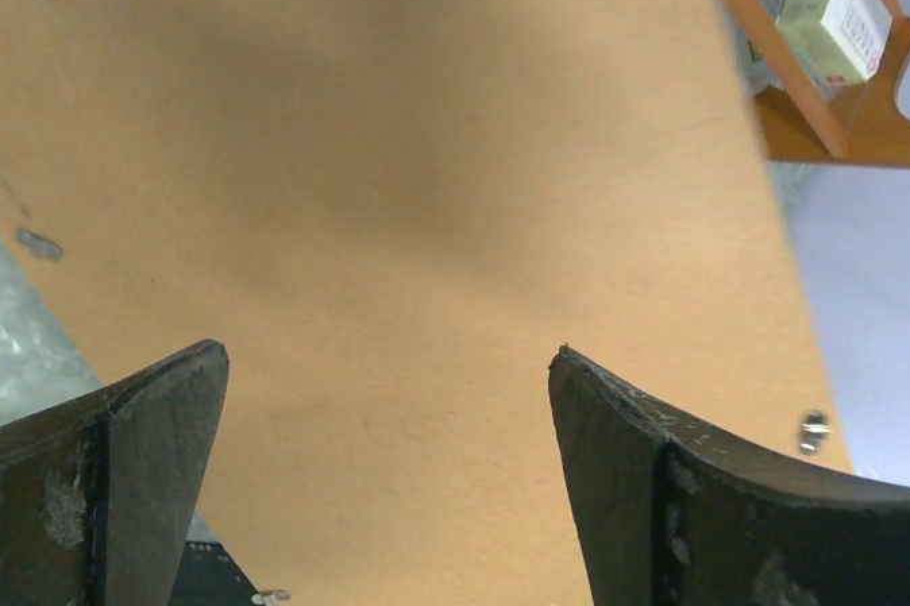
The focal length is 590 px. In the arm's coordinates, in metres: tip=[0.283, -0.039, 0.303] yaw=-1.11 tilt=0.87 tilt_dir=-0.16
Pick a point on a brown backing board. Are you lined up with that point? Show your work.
Brown backing board: pixel (392, 170)
Spot straight below the gripper: (153, 233)
Offset right in the image ≈ 0.045 m
Offset up in the image ≈ 0.045 m
Image right, in the arm's axes = (cos(yaw), sin(yaw)) = (cos(-1.11), sin(-1.11)) = (0.445, -0.896)
Image up, in the arm's axes = (-sin(yaw), cos(yaw)) = (0.896, 0.445)
Move = offset right * image right + offset up * image up = 0.045 * (0.445, -0.896) + 0.045 * (0.896, 0.445) = (0.060, -0.020) m
Goal = tip + move = (0.283, -0.039) + (0.060, -0.020) = (0.343, -0.059) m
Distance to move = sqrt(0.060^2 + (-0.020)^2) = 0.063 m
Lined up (within 0.02 m)? 0.063 >= 0.02, so no
